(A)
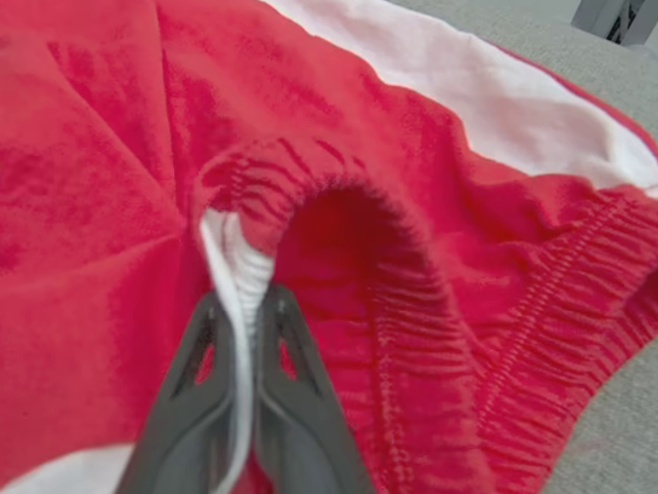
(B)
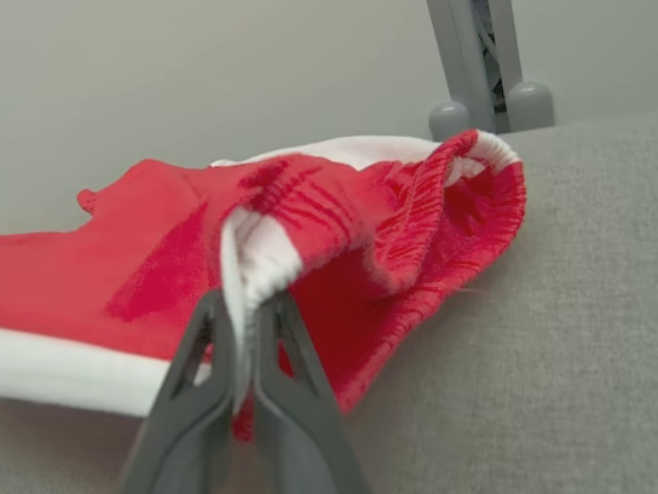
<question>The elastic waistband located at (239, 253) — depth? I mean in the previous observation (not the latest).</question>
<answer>~0.091 m</answer>
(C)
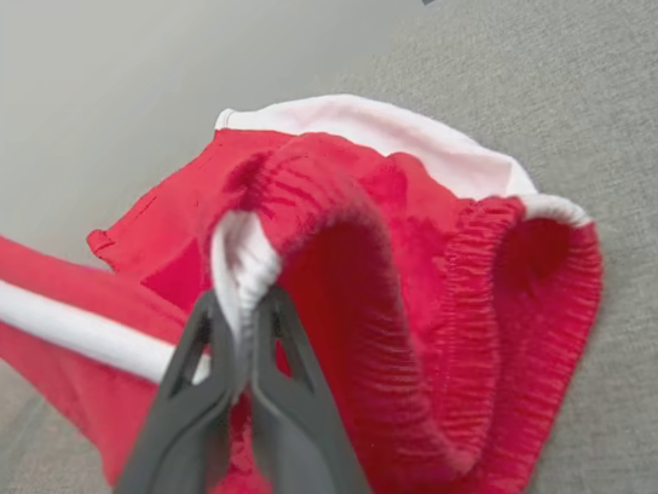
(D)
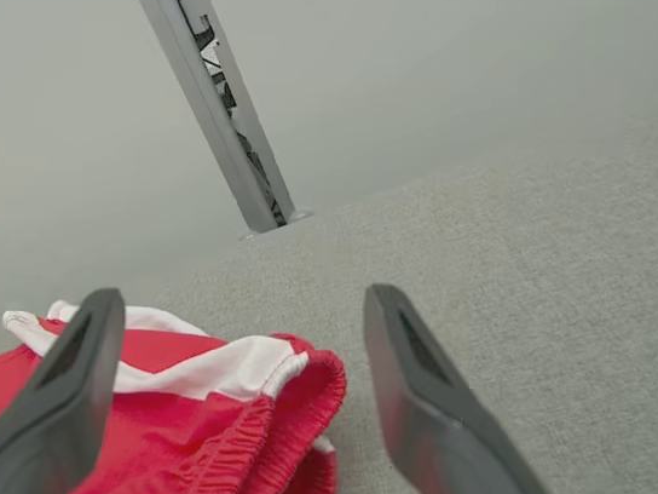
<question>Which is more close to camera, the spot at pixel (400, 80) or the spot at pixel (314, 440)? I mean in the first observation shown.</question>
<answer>The spot at pixel (314, 440)</answer>
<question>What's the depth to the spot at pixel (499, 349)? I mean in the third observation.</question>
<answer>~0.171 m</answer>
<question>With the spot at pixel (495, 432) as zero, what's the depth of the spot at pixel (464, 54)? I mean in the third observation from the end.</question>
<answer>~0.383 m</answer>
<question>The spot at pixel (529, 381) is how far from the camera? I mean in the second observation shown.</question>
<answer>~0.206 m</answer>
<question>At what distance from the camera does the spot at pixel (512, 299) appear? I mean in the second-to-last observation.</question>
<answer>~0.183 m</answer>
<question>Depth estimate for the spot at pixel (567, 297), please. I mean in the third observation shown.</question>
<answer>~0.182 m</answer>
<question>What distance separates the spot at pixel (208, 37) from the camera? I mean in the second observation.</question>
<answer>~0.603 m</answer>
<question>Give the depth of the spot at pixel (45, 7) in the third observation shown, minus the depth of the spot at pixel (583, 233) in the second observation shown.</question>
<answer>0.425 m</answer>
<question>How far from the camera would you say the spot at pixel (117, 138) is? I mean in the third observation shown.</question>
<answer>~0.822 m</answer>
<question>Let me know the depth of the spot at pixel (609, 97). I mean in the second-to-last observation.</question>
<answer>~0.236 m</answer>
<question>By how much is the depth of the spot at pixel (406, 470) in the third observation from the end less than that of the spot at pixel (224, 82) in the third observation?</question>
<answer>0.555 m</answer>
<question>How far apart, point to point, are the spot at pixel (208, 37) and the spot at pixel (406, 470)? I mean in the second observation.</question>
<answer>~0.520 m</answer>
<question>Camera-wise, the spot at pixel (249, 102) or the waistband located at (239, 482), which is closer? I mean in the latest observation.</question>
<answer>The waistband located at (239, 482)</answer>
